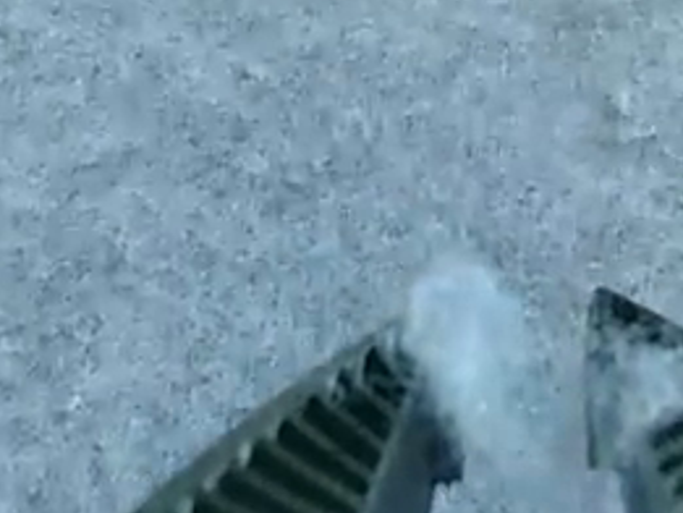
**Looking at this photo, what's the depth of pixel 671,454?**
106 mm

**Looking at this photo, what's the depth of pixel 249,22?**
254 mm

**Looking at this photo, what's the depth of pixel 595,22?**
237 mm

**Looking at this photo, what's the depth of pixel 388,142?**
232 mm

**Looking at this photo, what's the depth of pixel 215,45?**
252 mm

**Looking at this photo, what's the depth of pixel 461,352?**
122 mm

